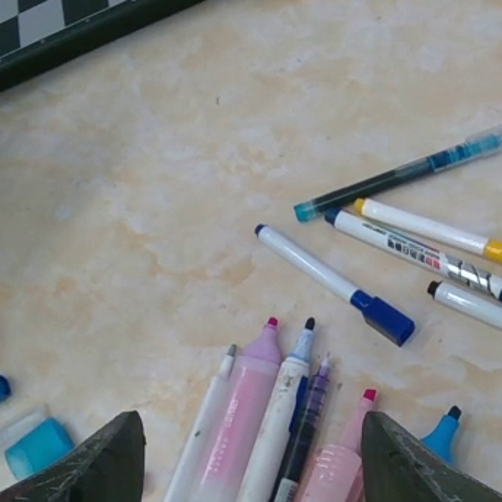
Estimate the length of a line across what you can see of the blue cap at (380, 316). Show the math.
Physical size ~ 3.6 cm
Edge pixels: (351, 296), (410, 336)
Size in the image = sqrt((410 - 351)**2 + (336 - 296)**2) = 71 px
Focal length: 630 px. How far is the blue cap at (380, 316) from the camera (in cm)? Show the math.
Distance from the camera = focal length * physical size / size in the image = 630 * 3.6 / 71 = 31.9 cm
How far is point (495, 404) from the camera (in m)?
0.29
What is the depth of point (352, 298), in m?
0.31
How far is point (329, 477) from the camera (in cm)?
28.3
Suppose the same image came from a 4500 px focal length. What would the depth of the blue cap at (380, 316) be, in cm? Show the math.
Distance from the camera = focal length * physical size / size in the image = 4500 * 3.6 / 71 = 228.2 cm
